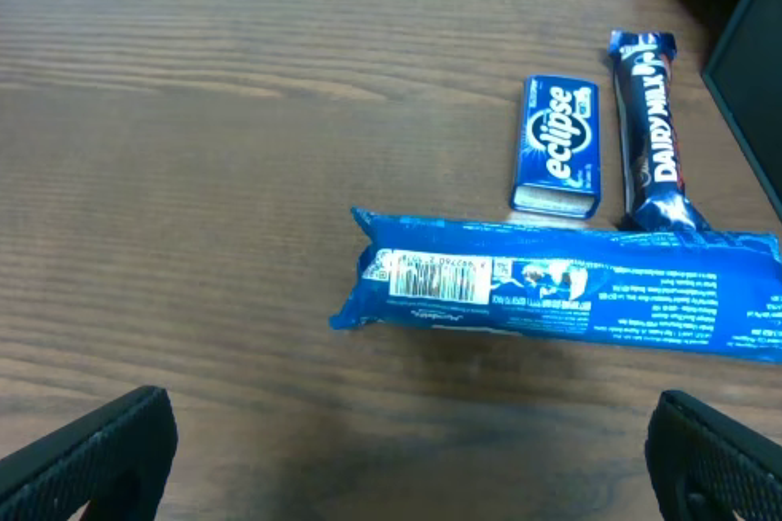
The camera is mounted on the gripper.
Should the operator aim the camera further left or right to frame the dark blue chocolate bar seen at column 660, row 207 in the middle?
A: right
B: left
A
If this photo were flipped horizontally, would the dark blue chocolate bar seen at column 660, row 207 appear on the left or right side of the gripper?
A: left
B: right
A
